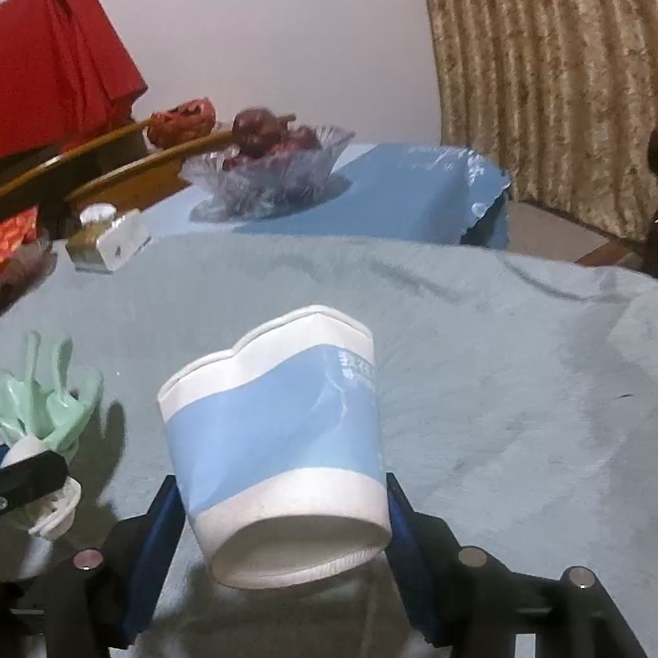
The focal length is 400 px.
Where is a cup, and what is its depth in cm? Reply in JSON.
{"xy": [279, 437], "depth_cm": 10.0}
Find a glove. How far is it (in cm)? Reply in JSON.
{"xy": [42, 405], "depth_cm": 17.6}
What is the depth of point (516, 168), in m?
1.58
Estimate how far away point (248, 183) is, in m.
0.46
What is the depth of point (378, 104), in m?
1.66
